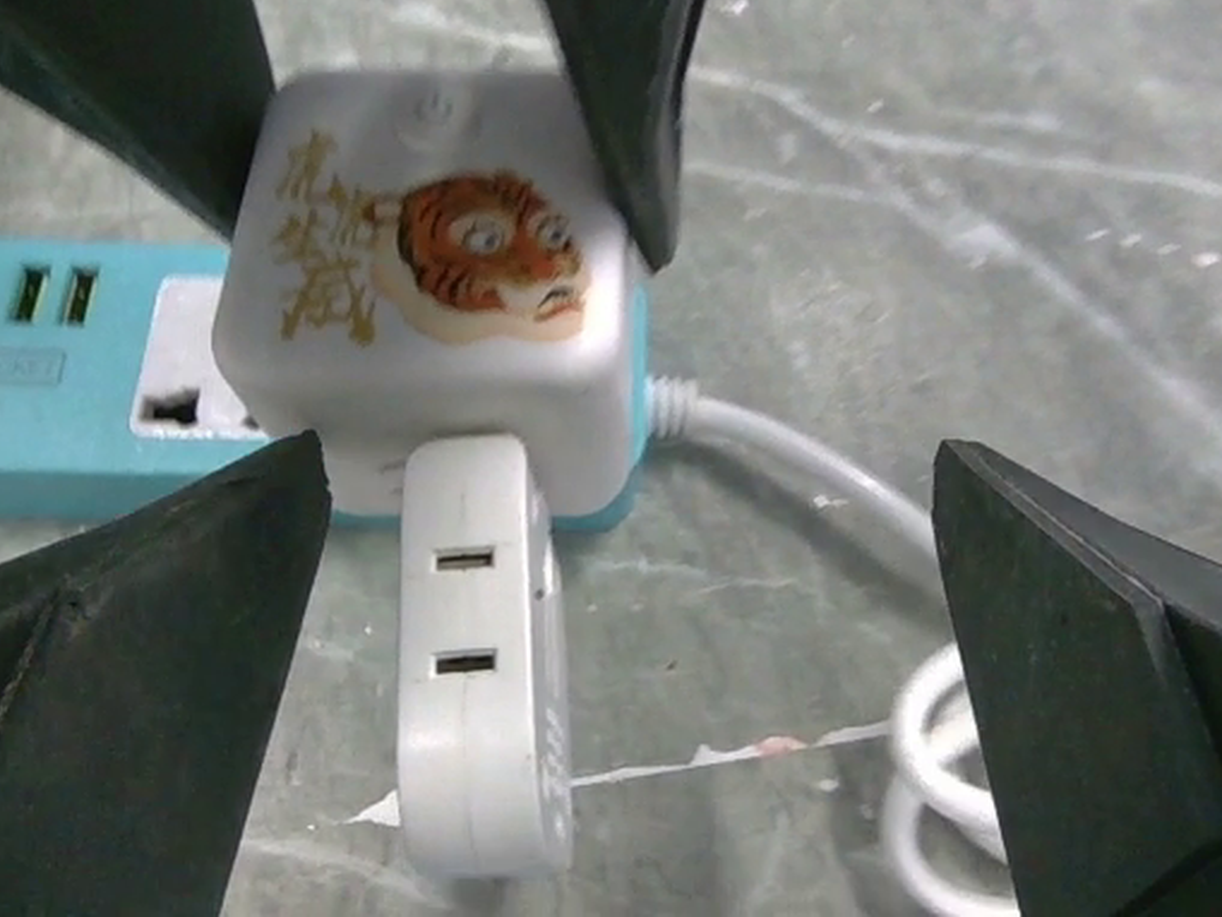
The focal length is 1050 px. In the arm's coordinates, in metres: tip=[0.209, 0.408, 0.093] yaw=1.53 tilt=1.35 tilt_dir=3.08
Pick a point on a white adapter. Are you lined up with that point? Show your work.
White adapter: at (486, 822)
Where the gripper would land if lowered straight down: (627, 488)
Error right in the picture ≈ -0.016 m
Error up in the picture ≈ -0.047 m
Picture right, in the arm's axes = (cos(yaw), sin(yaw)) = (cos(1.53), sin(1.53)) = (0.041, 0.999)
Picture up, in the arm's axes = (-sin(yaw), cos(yaw)) = (-0.999, 0.041)
Move = error right × picture right + error up × picture up = -0.016 × (0.041, 0.999) + (-0.047) × (-0.999, 0.041) = (0.046, -0.018) m
New position = tip + move = (0.209, 0.408) + (0.046, -0.018) = (0.255, 0.390) m
Length of the move = √(0.046² + (-0.018)²) = 0.049 m
Lined up (within 0.02 m)? 0.049 ≥ 0.02, so no
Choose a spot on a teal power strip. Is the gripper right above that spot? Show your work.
Teal power strip: at (13, 394)
Where the gripper would land if lowered straight down: (627, 488)
Error right in the picture ≈ -0.114 m
Error up in the picture ≈ 0.027 m
Picture right, in the arm's axes = (cos(yaw), sin(yaw)) = (cos(1.53), sin(1.53)) = (0.041, 0.999)
Picture up, in the arm's axes = (-sin(yaw), cos(yaw)) = (-0.999, 0.041)
Move = error right × picture right + error up × picture up = -0.114 × (0.041, 0.999) + 0.027 × (-0.999, 0.041) = (-0.032, -0.113) m
New position = tip + move = (0.209, 0.408) + (-0.032, -0.113) = (0.177, 0.295) m
Length of the move = √((-0.032)² + (-0.113)²) = 0.117 m
Lined up (within 0.02 m)? 0.117 ≥ 0.02, so no
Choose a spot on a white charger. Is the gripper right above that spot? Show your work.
White charger: at (430, 318)
Where the gripper would land if lowered straight down: (627, 488)
Error right in the picture ≈ -0.029 m
Error up in the picture ≈ 0.015 m
Picture right, in the arm's axes = (cos(yaw), sin(yaw)) = (cos(1.53), sin(1.53)) = (0.041, 0.999)
Picture up, in the arm's axes = (-sin(yaw), cos(yaw)) = (-0.999, 0.041)
Move = error right × picture right + error up × picture up = -0.029 × (0.041, 0.999) + 0.015 × (-0.999, 0.041) = (-0.016, -0.028) m
New position = tip + move = (0.209, 0.408) + (-0.016, -0.028) = (0.193, 0.380) m
Length of the move = √((-0.016)² + (-0.028)²) = 0.032 m
Lined up (within 0.02 m)? 0.032 ≥ 0.02, so no
